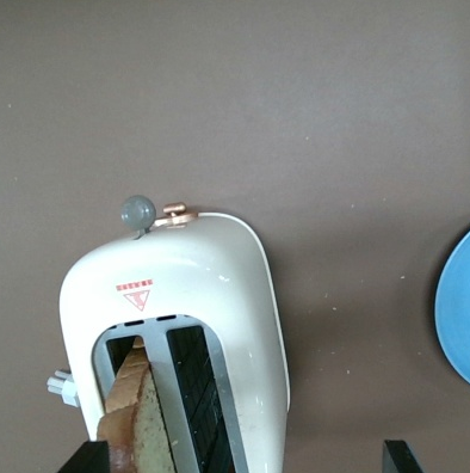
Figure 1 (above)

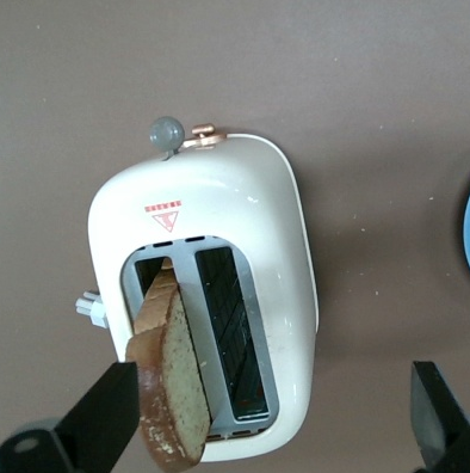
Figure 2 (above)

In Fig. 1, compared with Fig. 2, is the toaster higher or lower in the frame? lower
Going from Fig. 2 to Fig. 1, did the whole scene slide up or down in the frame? down
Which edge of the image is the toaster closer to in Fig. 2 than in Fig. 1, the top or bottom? top
